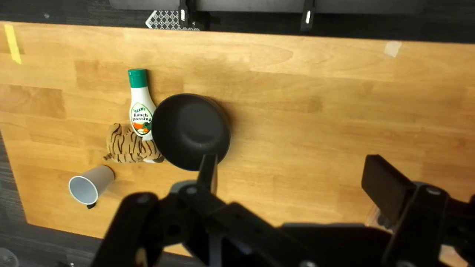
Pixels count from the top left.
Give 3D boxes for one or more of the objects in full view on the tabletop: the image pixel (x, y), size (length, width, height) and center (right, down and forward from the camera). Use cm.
1. tiger plush toy: [123, 145]; [13.1, 6.4, 9.1]; [-22.7, 2.7, 62.4] cm

